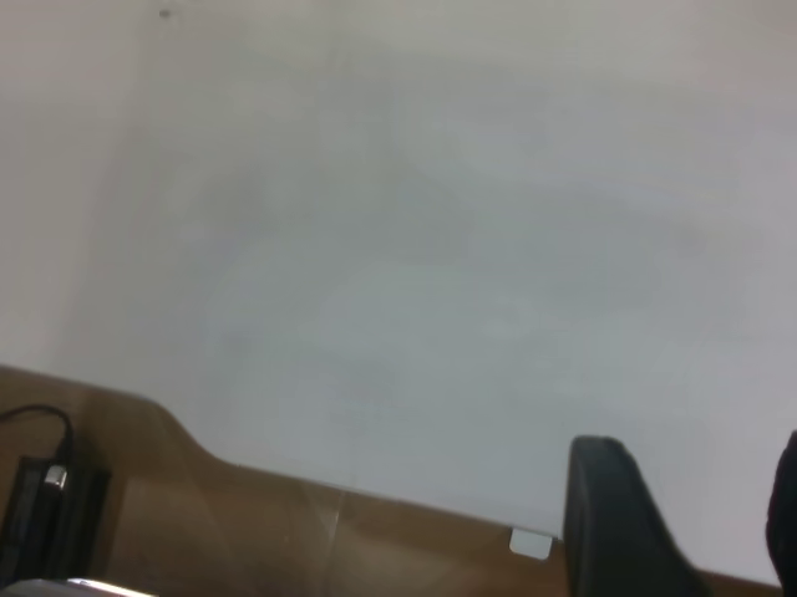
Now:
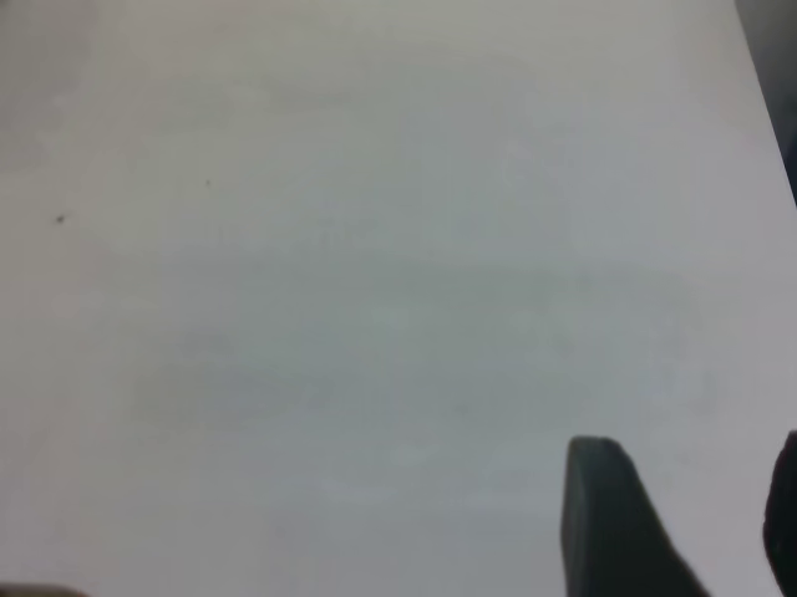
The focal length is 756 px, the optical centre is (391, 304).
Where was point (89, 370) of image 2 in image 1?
[183, 186]
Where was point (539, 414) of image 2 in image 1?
[648, 308]
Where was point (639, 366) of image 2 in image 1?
[771, 271]
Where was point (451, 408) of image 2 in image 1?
[553, 286]
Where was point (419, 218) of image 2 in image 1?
[553, 65]
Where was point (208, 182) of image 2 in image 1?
out of view
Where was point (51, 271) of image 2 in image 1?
[151, 72]
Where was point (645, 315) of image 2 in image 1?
[791, 215]
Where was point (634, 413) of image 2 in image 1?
[754, 322]
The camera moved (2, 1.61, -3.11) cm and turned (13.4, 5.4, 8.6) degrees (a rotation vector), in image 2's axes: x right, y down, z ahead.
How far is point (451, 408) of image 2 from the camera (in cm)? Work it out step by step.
Same point in image 1: (553, 286)
Lens distortion: small
Without the rotation = (553, 286) rotated by (-13.4, -5.4, -8.6) degrees = (491, 444)
Shift in x = 491 − 451 = 40 px
Pixels from centre = 491 − 391 = 100 px
Depth = (focal length × move right − pixels from centre × move ahead) ÷ shift = (756 × 2 − 100 × (-3.11)) ÷ 40 = (1512 − (-311)) ÷ 40 = 1823 ÷ 40 = 45.6 cm
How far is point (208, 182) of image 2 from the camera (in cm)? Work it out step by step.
Same point in image 1: out of view, so can't triangulate
Estimated depth ≈ 54.9 cm
